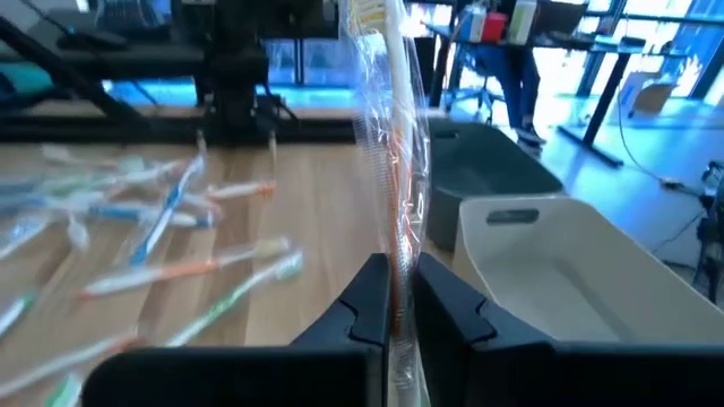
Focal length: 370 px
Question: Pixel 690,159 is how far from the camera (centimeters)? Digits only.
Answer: 286.8

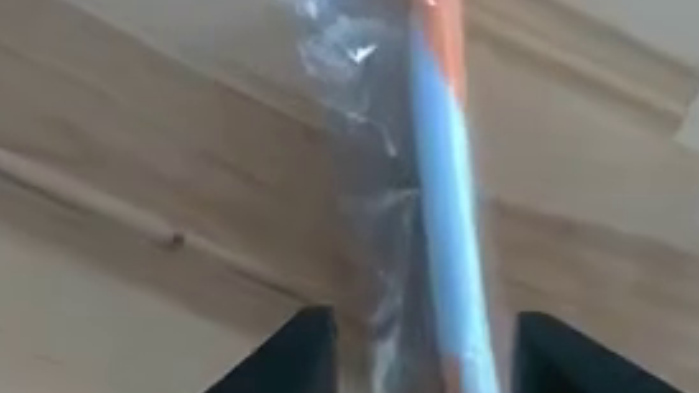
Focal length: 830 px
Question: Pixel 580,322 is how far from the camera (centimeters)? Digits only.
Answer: 13.3

